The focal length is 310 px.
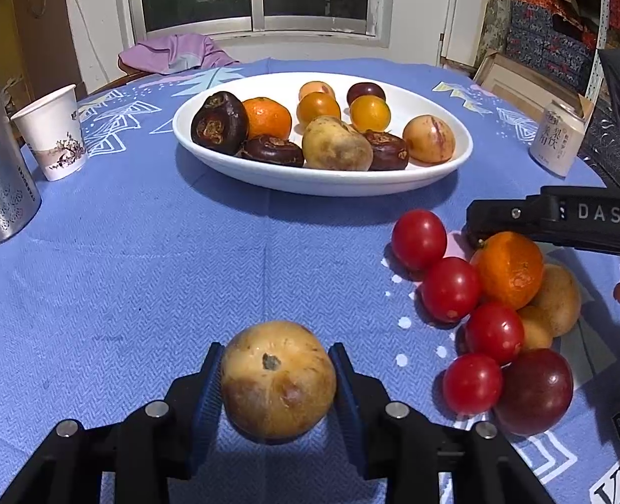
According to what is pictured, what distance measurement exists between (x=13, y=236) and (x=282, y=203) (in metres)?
0.230

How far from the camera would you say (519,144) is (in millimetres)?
345

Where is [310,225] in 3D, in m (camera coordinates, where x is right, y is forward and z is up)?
(0.000, 0.183, 0.016)

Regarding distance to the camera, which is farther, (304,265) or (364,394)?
(304,265)

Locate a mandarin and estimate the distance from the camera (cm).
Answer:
[506, 270], 12.6 cm

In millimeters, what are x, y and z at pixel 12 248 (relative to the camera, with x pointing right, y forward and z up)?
(-233, 156, 10)

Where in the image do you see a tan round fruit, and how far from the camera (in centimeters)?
(278,380), 9.0 centimeters

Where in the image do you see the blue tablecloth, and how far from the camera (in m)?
(132, 267), 0.153 m

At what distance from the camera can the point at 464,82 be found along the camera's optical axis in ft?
1.677

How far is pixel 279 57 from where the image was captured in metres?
1.145

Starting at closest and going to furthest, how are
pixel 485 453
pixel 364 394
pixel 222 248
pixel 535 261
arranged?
1. pixel 485 453
2. pixel 364 394
3. pixel 535 261
4. pixel 222 248

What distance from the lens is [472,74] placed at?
4.107 feet

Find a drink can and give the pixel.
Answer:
[558, 134]

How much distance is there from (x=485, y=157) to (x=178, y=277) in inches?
12.59

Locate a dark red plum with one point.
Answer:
(534, 390)

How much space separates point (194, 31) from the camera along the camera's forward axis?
1.063 metres

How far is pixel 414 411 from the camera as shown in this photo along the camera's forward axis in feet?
0.242

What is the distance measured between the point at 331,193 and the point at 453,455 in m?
0.146

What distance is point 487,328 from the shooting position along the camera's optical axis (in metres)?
0.115

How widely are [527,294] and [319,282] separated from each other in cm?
10.9

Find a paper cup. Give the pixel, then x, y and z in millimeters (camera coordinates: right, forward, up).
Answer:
[54,132], at (-228, 192, 118)

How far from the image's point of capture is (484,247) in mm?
140

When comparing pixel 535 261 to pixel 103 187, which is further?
pixel 103 187
